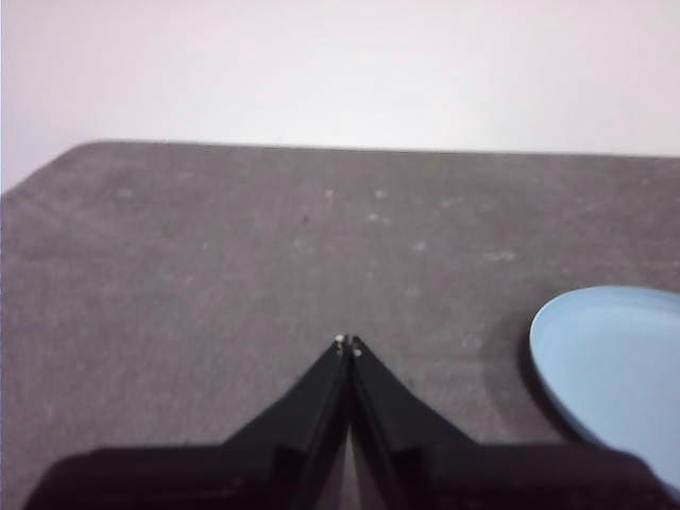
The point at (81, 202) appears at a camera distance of 526 millimeters.
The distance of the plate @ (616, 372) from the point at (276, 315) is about 242 millimeters.
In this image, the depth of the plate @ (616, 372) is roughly 328 millimeters.
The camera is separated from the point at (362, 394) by 98 millimeters.
